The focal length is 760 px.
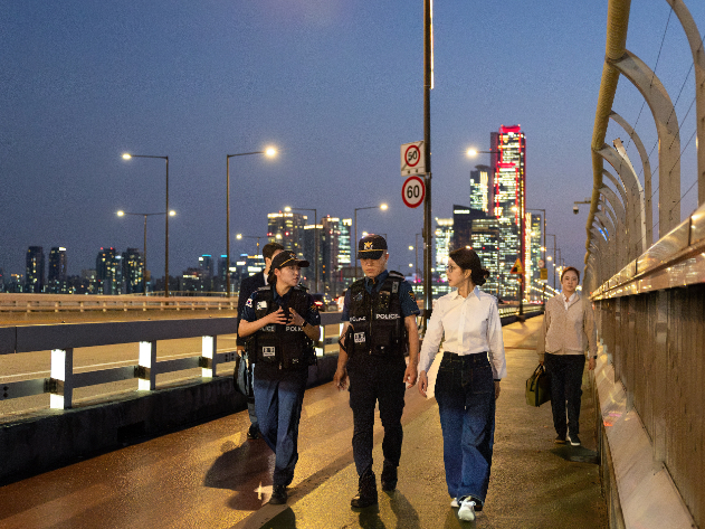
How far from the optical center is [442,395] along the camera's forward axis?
5417mm

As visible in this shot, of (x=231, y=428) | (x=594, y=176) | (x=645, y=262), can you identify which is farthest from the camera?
(x=594, y=176)

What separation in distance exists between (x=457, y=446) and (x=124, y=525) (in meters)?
2.35

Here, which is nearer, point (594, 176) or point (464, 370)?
point (464, 370)

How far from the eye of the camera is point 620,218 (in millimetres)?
10151

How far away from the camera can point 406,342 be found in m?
5.92

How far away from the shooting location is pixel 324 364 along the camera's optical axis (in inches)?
541

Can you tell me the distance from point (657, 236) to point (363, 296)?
2.45 metres

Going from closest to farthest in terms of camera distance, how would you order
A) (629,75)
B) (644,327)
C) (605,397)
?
(644,327), (629,75), (605,397)

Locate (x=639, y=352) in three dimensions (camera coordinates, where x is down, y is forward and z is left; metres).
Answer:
(0.59, 4.98, -1.91)

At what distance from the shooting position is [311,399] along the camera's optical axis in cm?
1146

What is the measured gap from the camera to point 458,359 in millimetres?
5348

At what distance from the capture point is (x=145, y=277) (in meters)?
45.3

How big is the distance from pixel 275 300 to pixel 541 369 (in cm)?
342

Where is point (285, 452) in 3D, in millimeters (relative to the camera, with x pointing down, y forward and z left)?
(1424, 5743, 508)

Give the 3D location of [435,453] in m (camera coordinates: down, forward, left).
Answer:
(1.86, 7.44, -0.82)

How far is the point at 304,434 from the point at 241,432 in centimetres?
73

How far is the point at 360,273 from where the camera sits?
34.4m

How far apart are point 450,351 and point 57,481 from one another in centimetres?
341

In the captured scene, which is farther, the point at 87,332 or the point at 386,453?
the point at 87,332

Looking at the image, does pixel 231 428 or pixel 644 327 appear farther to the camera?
pixel 231 428

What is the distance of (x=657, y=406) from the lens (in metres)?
3.69

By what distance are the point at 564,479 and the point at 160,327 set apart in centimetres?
462
